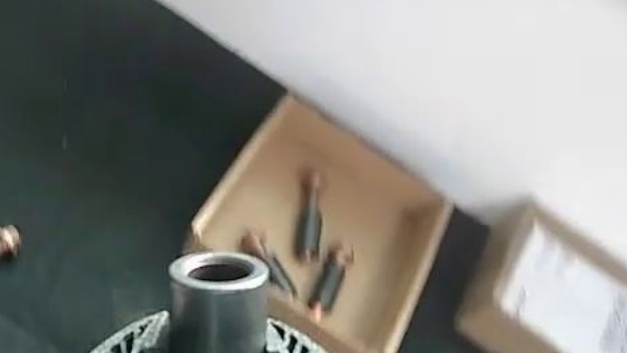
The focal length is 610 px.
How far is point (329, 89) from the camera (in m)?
0.544
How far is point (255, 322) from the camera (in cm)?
11.9
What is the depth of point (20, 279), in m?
0.406
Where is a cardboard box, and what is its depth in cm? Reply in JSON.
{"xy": [383, 212], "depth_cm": 51.2}
